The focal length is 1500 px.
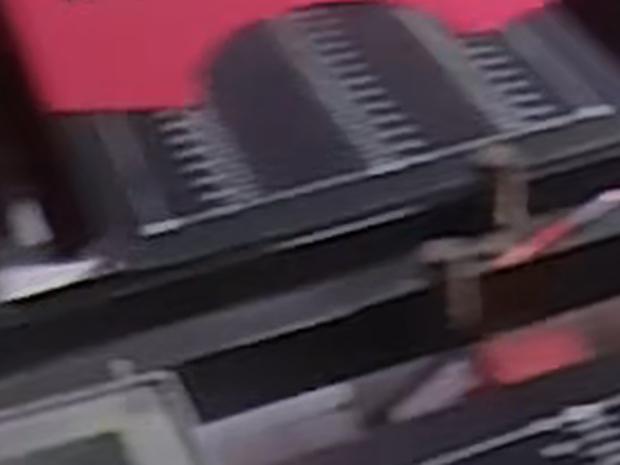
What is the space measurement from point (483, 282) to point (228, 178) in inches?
8.58

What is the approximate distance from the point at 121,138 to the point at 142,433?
0.361 m

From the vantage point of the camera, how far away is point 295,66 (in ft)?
3.675

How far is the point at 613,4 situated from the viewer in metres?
1.135

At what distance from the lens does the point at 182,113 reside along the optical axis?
1080mm

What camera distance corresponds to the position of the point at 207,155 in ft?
3.395

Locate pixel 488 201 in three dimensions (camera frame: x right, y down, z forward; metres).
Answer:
(0.110, -0.019, 0.921)

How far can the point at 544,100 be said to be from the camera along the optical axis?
105.1cm

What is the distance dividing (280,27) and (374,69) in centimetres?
10.1

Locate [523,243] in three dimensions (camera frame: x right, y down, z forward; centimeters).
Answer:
(13.2, 0.7, 92.1)

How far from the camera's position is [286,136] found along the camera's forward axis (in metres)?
1.047

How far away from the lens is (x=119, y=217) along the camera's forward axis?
3.231 ft

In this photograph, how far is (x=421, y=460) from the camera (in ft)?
2.548

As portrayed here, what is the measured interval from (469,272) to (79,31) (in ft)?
1.637

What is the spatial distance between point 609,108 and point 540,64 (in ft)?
0.244

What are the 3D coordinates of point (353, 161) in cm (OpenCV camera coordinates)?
(2.9, -4.7, 100.9)

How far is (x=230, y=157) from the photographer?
1.030 metres
